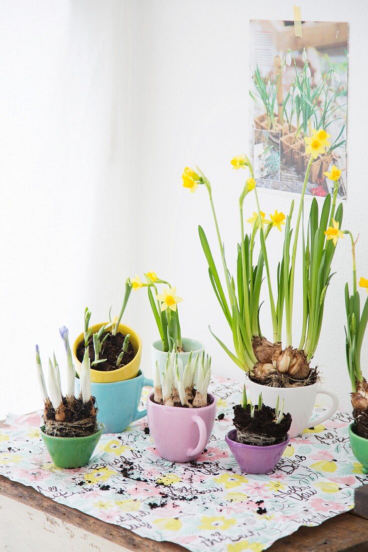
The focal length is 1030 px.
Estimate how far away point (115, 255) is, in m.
2.134
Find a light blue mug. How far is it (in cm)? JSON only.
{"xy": [119, 402], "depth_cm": 150.1}
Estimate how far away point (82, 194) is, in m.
2.024
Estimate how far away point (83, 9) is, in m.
1.943
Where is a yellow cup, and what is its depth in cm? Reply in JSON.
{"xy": [119, 372], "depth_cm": 149.0}
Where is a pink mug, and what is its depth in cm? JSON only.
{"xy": [180, 429], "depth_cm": 139.5}
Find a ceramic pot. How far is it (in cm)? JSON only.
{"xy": [295, 403], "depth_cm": 148.0}
